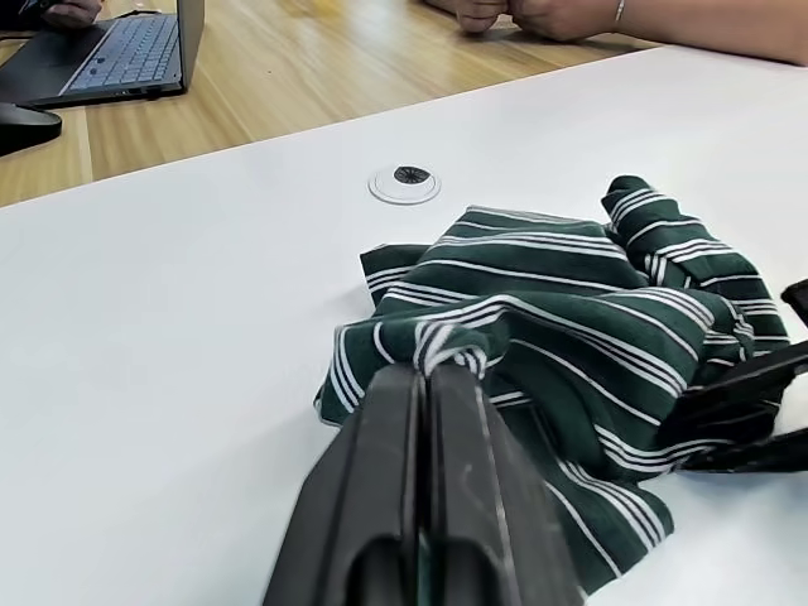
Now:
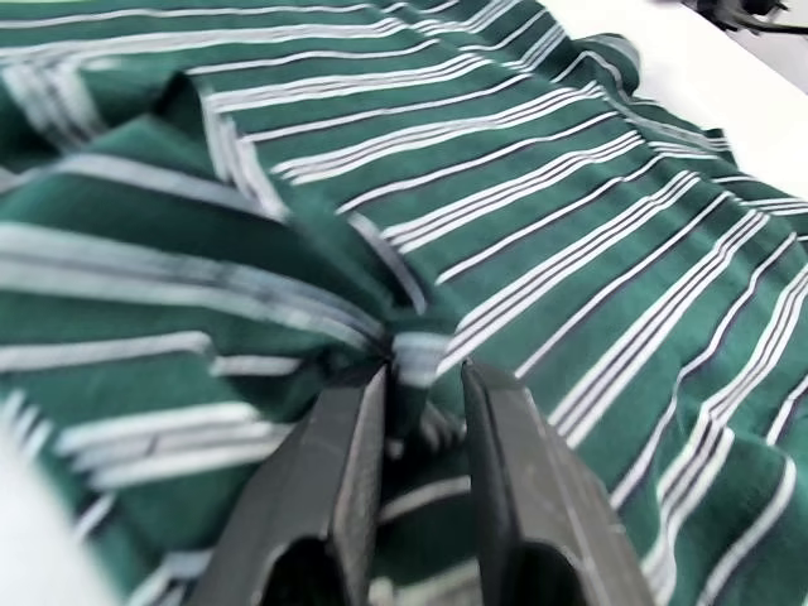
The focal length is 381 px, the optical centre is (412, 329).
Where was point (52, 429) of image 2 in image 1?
out of view
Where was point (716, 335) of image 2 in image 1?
out of view
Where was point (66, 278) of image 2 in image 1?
out of view
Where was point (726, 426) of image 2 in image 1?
out of view
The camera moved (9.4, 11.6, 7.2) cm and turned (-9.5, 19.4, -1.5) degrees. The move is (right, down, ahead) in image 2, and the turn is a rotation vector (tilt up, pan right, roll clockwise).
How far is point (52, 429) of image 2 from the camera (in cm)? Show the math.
In image 1: out of view, so can't triangulate
Depth ≈ 6.7 cm
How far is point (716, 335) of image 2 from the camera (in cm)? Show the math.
In image 1: out of view, so can't triangulate
Depth ≈ 14.3 cm
